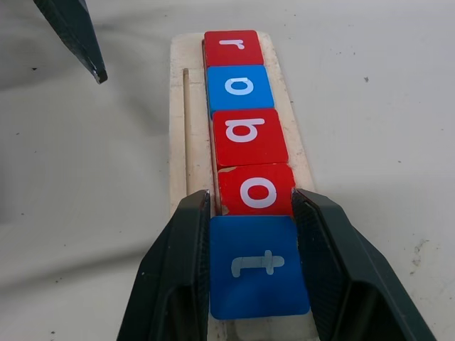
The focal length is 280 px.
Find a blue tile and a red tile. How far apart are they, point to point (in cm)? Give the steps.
Blue tile: at (239, 87), depth ~ 14.4 cm
Red tile: at (248, 136), depth ~ 12.8 cm
Offset in the image plane ~ 2.8 cm
Depth offset = 14.4 - 12.8 = 1.6 cm
Distance = sqrt(offset in the image plane**2 + depth offset**2) = sqrt(2.8**2 + 1.6**2) = 3.2 cm
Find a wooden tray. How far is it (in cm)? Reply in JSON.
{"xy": [183, 149], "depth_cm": 13.2}
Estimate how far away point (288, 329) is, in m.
0.090
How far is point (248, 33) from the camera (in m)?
0.169
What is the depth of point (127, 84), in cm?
16.1
